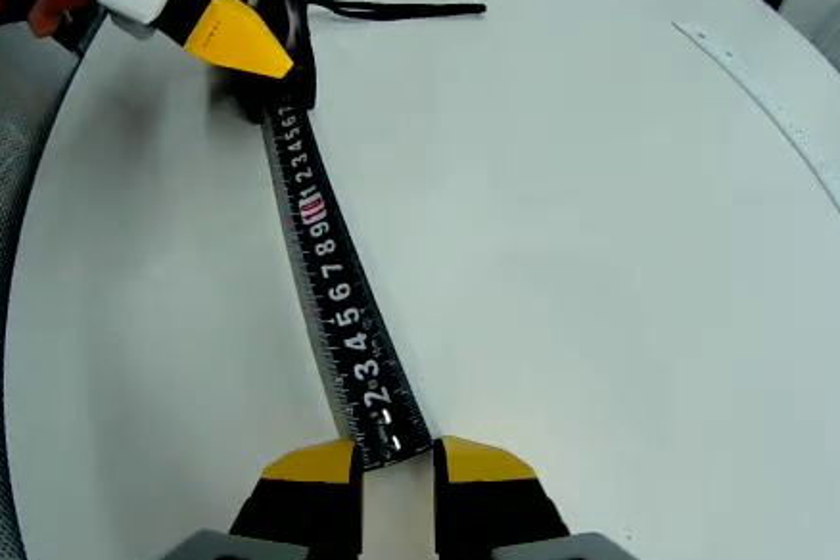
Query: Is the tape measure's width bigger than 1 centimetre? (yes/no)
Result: yes
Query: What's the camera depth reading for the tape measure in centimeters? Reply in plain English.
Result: The camera is separated from the tape measure by 12.0 centimetres.
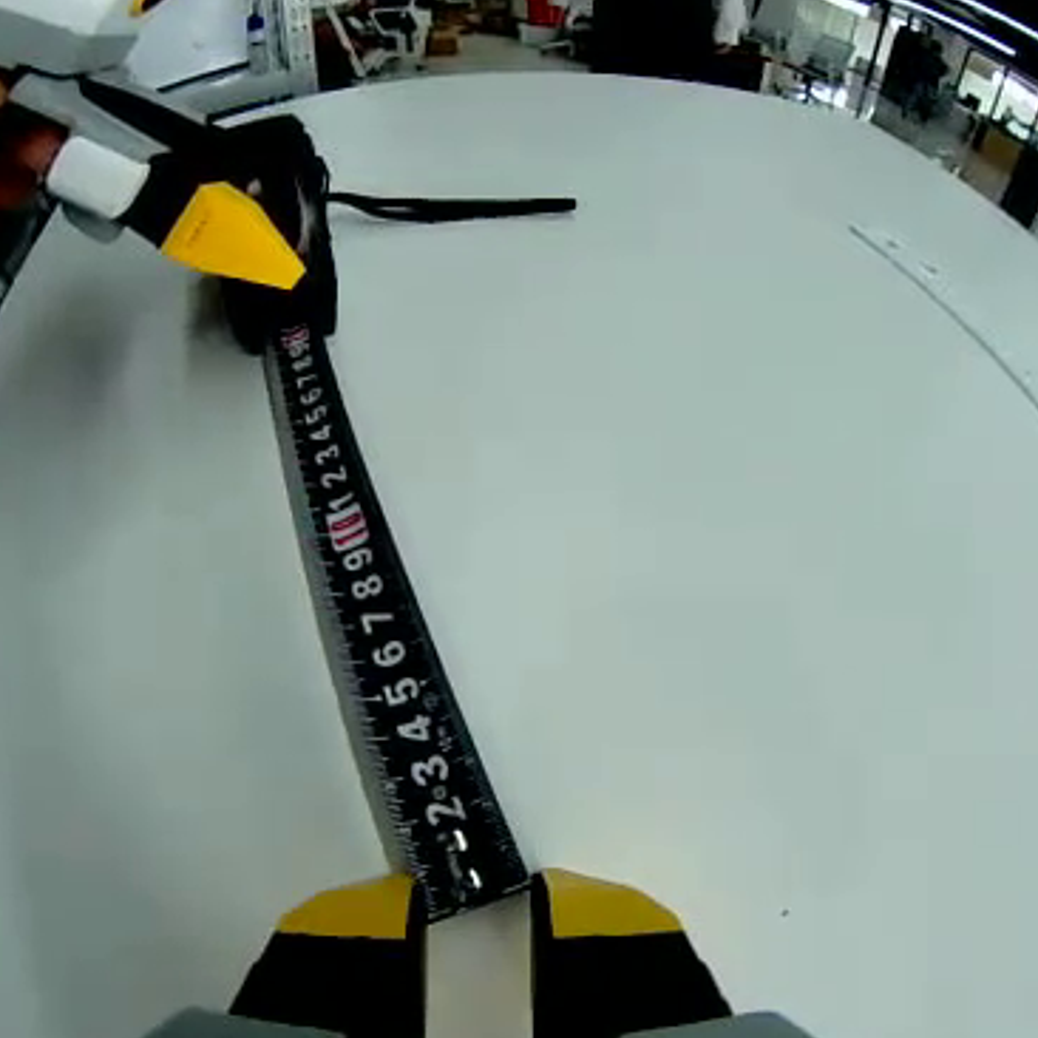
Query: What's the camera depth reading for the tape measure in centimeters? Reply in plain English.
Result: The camera is separated from the tape measure by 12.9 centimetres.
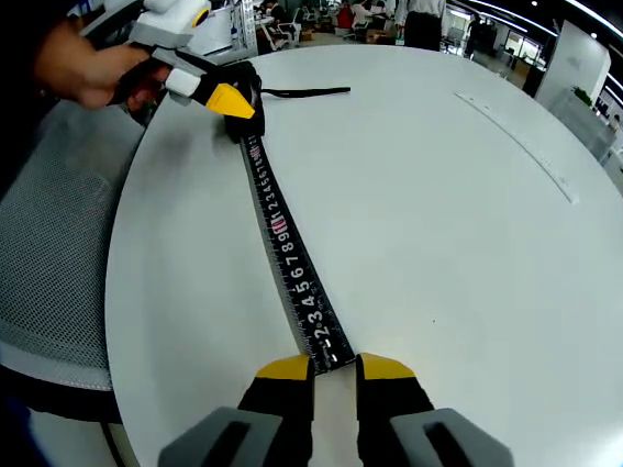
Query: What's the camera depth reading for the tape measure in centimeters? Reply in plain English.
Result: The camera is separated from the tape measure by 11.9 centimetres.
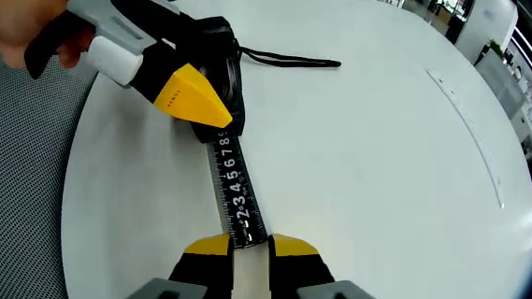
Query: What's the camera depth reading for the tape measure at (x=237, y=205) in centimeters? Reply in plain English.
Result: The camera is separated from the tape measure at (x=237, y=205) by 12.5 centimetres.
